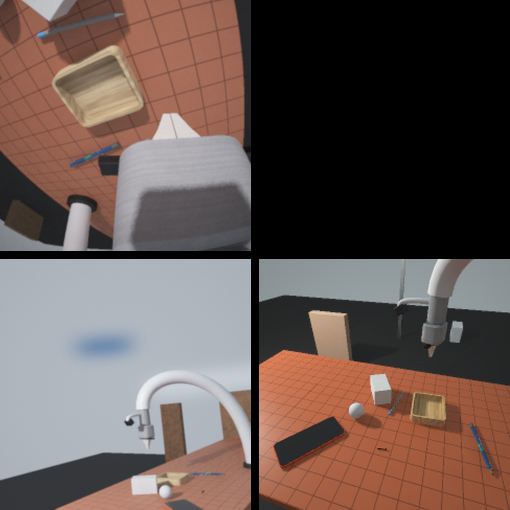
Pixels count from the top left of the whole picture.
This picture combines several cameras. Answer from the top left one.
- the pen at (79, 24) sideways correction: left by 9.8 cm
- the tray at (99, 87) lateral offset from the fingertips: left by 8.1 cm
- the pencil at (94, 154) offset left or right of the jaws: left by 11.0 cm
